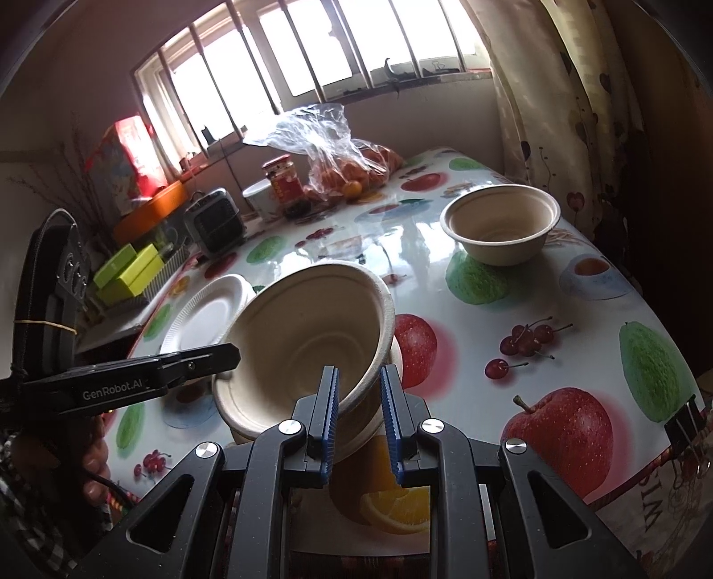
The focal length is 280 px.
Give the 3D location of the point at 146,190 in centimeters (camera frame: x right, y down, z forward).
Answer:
(-65.8, -35.3, 62.2)

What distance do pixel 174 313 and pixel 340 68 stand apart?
821 mm

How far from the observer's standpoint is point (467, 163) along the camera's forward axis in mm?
481

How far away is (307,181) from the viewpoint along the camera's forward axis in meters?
0.679

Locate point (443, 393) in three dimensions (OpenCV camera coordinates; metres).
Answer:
(0.064, 0.066, 0.185)

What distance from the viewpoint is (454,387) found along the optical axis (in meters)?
0.185

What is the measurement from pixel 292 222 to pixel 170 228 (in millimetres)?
489

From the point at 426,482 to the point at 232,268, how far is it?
0.505 meters

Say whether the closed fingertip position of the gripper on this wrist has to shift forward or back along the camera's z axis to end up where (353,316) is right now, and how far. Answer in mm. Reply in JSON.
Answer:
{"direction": "forward", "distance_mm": 68}

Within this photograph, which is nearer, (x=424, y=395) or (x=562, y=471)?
(x=562, y=471)

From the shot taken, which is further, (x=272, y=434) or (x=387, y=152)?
(x=387, y=152)

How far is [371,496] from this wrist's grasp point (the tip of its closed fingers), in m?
0.090

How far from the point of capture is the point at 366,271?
0.176m

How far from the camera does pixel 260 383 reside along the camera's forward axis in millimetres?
190

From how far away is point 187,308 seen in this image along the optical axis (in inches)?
14.85

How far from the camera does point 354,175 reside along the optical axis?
51.4 cm

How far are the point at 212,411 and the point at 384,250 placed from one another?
28.2cm

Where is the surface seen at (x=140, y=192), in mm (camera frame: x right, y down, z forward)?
(-671, -346, 607)

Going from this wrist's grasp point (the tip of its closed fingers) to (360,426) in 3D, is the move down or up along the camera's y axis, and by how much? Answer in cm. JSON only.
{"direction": "down", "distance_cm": 2.8}

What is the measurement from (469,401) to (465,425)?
0.018 m

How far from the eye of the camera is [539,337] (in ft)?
0.601

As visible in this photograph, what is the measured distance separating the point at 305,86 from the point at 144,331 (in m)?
0.802

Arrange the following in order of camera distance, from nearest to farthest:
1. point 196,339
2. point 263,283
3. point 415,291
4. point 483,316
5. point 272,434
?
point 272,434, point 483,316, point 415,291, point 196,339, point 263,283

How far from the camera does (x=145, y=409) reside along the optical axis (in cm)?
27.3

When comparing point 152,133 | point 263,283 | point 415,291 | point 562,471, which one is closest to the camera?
point 562,471

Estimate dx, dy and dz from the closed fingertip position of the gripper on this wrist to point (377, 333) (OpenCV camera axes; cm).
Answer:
(1.3, -1.6, 4.8)

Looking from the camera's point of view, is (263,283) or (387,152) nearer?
(263,283)
